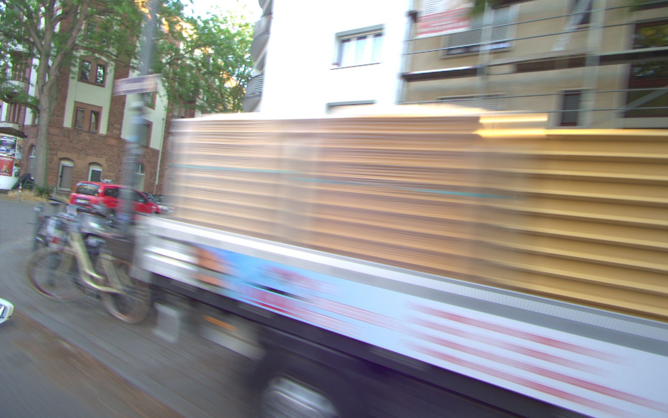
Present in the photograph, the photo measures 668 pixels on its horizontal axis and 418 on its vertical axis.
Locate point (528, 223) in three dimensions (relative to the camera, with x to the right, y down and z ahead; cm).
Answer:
(86, 2, 153)

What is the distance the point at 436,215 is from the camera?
180cm

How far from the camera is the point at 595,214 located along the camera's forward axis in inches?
56.1

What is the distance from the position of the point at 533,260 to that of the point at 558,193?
0.31m

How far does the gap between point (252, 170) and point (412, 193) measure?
43.2 inches

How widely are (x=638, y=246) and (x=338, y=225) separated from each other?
133 cm

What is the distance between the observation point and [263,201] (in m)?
2.34

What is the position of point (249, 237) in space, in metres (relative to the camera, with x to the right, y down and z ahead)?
(-0.60, 0.12, 2.37)

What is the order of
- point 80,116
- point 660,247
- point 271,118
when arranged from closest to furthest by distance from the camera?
point 660,247
point 271,118
point 80,116

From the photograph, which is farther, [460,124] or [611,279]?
[460,124]

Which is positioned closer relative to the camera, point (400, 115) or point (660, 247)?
point (660, 247)

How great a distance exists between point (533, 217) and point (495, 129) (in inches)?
18.9

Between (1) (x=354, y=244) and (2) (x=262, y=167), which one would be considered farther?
(2) (x=262, y=167)

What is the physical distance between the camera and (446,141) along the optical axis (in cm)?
166

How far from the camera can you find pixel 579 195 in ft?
4.44

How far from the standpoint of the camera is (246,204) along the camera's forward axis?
2364 mm

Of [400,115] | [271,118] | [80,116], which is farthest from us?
[80,116]

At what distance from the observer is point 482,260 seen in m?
1.54

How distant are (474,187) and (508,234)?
273 mm

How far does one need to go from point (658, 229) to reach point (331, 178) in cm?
147

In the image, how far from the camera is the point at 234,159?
2460mm

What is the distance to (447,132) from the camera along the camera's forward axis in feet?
5.38

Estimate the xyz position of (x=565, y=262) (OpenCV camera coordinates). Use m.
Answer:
(0.94, 0.17, 1.41)
